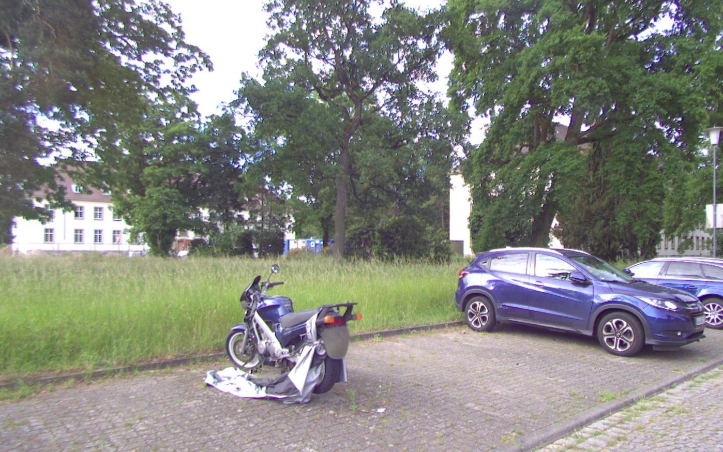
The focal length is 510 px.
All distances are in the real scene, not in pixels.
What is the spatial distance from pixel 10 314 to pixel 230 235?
40193 mm

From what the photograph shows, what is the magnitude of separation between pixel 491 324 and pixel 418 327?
1.36 metres

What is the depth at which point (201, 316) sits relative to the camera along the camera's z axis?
7497 mm

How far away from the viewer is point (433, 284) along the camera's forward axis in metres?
11.4

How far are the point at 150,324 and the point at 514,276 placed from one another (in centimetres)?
609

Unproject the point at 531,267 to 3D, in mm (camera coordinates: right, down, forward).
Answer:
(3021, 704, 9064)

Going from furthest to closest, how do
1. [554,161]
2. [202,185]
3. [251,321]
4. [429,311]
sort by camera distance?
1. [202,185]
2. [554,161]
3. [429,311]
4. [251,321]

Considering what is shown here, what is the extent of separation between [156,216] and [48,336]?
41678 mm

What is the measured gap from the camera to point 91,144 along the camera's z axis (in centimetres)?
2687

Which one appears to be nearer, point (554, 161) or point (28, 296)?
point (28, 296)

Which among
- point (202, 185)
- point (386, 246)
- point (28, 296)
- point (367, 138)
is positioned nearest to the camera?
point (28, 296)

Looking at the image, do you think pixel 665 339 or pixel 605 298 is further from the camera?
pixel 605 298

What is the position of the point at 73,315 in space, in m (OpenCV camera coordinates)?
(-3.88, 1.16, 6.90)

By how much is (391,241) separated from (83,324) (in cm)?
3003

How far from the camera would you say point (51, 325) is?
6.44m

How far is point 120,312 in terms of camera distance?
7228mm

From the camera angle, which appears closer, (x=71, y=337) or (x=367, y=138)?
(x=71, y=337)

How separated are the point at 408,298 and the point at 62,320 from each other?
20.6 feet

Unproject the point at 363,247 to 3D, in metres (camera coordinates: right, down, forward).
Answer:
(0.15, 1.56, 37.28)

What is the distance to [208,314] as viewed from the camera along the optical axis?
7537mm

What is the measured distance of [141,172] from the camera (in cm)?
5047

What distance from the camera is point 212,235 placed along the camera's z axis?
160 ft

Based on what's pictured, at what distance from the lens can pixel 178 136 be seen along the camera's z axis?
2001 inches
